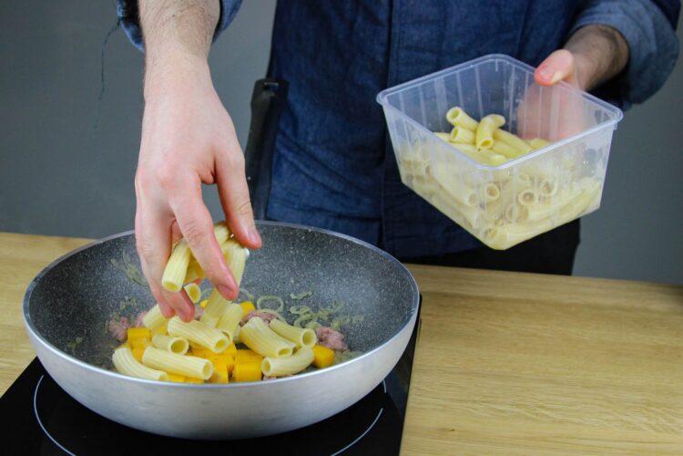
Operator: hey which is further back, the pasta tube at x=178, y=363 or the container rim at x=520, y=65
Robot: container rim
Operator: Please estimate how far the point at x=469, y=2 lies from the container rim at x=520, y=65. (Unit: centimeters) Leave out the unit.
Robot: 7.7
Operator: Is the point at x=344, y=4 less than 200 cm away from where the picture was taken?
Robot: Yep
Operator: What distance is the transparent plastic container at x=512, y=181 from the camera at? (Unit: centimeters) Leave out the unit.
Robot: 86.2
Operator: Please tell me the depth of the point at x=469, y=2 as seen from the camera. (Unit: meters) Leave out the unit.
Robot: 1.043
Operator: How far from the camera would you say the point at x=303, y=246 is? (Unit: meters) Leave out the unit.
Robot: 0.930
